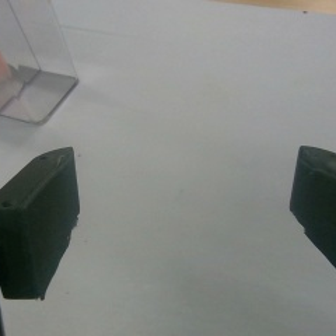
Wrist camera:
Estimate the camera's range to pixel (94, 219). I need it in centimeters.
17.7
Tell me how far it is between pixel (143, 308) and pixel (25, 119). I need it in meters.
0.162
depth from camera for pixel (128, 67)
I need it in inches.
10.2
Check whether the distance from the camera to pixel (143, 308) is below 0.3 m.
yep
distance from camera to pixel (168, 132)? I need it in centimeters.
21.3
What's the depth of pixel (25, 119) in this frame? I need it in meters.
0.225
